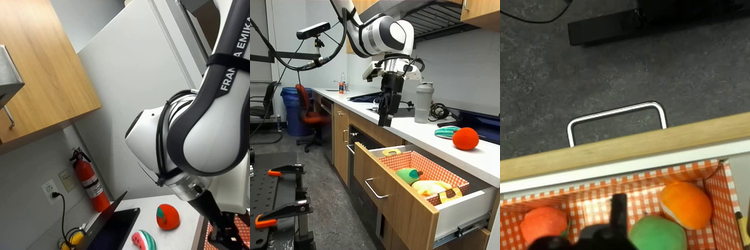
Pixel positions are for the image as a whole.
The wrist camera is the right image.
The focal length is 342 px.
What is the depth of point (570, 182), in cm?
33.5
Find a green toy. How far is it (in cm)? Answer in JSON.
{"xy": [658, 240], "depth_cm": 33.7}
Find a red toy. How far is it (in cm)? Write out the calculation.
Location: (544, 223)
Endpoints: (520, 229), (566, 216)
Apparent span = √((566 − 520)² + (229 − 216)²) = 48 px
Physical span ≈ 5.5 cm
Depth = focal length × physical span ÷ apparent span = 342 × 5.5 ÷ 48 = 39.2 cm
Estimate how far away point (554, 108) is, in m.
1.23
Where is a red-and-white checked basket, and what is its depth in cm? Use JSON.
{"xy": [729, 209], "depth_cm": 29.7}
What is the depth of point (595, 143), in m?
0.28
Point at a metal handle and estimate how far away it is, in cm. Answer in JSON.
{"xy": [617, 112], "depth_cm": 35.5}
